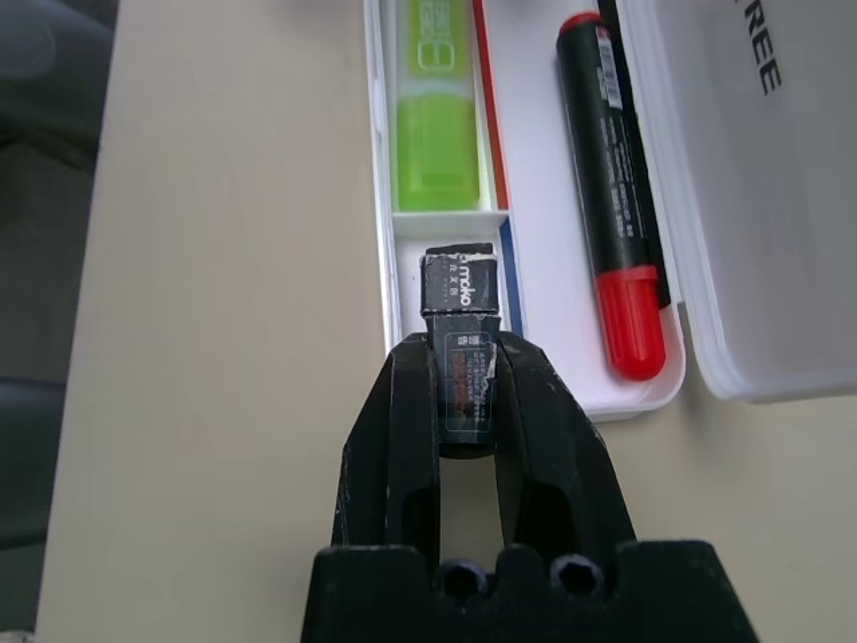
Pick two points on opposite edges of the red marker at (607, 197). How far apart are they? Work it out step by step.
Physical size ≈ 1.6 cm
Edge pixels: (582, 201), (636, 193)
Size in the image = √((636 - 582)² + (201 - 193)²) = 55 px
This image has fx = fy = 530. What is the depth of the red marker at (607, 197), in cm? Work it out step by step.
Distance = focal length · physical size / size in the image = 530 · 1.6 / 55 = 15.4 cm
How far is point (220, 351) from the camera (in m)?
0.153
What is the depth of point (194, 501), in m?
0.143
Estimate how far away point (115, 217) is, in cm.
15.9
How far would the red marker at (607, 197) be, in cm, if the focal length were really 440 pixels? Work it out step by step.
Distance = focal length · physical size / size in the image = 440 · 1.6 / 55 = 12.8 cm
